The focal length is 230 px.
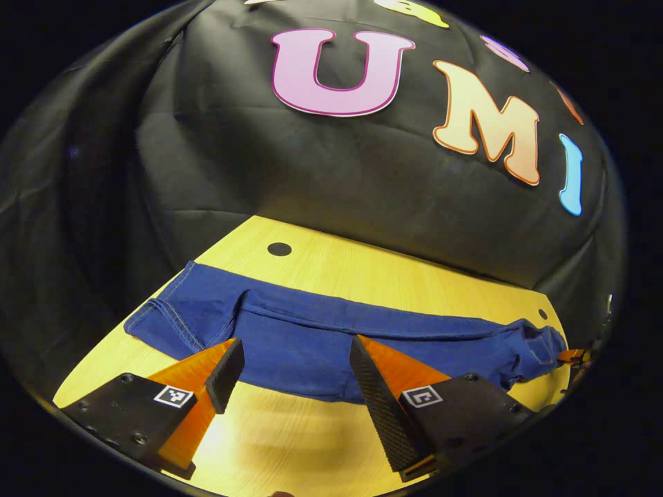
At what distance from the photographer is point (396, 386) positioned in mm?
79

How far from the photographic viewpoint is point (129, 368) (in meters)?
0.147

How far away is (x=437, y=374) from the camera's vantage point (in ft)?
0.280

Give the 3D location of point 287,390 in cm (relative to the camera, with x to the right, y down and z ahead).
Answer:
(-4.2, 18.0, 19.6)

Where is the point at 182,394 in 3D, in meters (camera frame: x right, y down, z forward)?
(-0.053, 0.063, 0.051)

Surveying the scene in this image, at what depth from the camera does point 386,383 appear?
8.3cm

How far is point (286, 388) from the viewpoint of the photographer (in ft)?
0.647

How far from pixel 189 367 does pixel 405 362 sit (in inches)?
4.44

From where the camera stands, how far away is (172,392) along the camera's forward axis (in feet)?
0.164

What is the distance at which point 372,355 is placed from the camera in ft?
0.363

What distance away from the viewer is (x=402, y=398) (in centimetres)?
6.4

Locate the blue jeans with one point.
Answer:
(306,331)

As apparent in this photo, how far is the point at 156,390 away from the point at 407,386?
0.350ft
